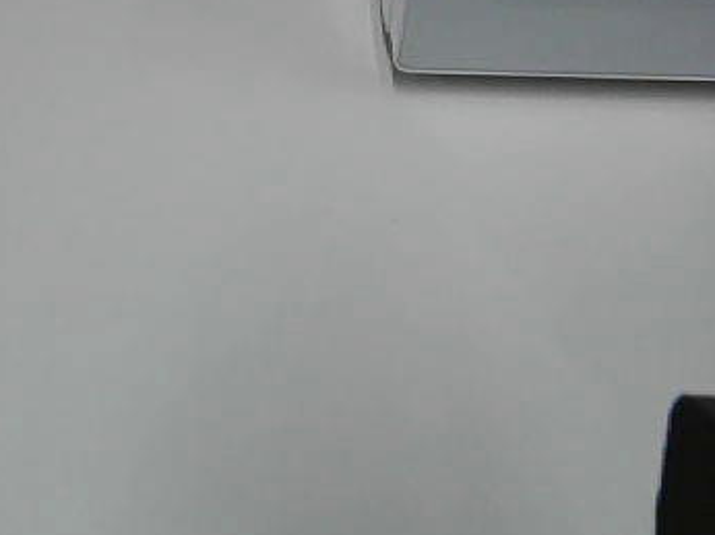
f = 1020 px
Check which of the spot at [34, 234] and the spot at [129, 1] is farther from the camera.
spot at [129, 1]

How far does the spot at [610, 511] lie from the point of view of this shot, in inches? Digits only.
15

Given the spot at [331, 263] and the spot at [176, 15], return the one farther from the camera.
spot at [176, 15]

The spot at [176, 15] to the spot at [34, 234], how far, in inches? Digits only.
6

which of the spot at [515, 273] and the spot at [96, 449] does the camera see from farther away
spot at [515, 273]

